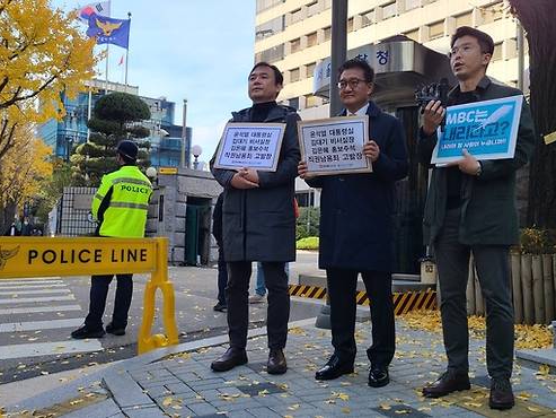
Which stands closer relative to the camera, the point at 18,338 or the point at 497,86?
the point at 497,86

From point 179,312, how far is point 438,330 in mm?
3596

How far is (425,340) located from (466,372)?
207 cm

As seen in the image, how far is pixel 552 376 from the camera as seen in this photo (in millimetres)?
4248

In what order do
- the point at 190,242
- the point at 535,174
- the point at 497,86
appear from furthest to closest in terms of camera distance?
1. the point at 190,242
2. the point at 535,174
3. the point at 497,86

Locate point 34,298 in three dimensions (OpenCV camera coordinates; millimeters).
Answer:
(-3870, 1426, 9873)

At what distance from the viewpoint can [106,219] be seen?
656 cm

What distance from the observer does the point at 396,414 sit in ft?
11.0

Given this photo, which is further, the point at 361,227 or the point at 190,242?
the point at 190,242

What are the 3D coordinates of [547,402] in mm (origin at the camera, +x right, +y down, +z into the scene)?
(1592, 1142, 3574)

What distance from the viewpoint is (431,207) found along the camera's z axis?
12.4ft

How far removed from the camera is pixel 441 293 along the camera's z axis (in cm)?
379

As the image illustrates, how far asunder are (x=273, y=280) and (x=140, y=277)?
10.1m

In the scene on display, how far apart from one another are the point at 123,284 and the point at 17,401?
246 cm

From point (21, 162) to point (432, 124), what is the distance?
144ft

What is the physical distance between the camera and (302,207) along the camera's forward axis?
4746 centimetres

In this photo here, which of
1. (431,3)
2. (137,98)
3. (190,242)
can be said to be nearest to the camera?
(190,242)

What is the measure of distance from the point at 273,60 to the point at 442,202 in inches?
2326

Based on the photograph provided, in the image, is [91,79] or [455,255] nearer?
[455,255]

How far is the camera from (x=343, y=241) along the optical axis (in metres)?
4.05

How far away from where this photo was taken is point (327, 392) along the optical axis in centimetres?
378

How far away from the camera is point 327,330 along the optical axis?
6401 millimetres

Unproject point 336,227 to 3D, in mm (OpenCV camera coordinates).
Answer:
(395, 125, 4119)
